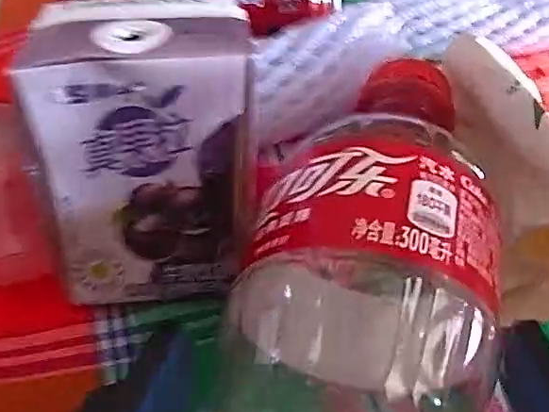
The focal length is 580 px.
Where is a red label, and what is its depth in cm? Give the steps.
Position in the image: (365, 193)
Edge pixels: (269, 192), (499, 237)
Apparent span = √((499 − 269)² + (237 − 192)²) = 234 px
Real span ≈ 5.1 cm
Distance = focal length × real span / apparent span = 580 × 5.1 / 234 = 12.6 cm
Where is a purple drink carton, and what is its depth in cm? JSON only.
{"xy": [134, 91], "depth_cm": 10.8}
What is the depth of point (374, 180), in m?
0.12
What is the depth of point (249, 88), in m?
0.11
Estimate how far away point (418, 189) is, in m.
0.12
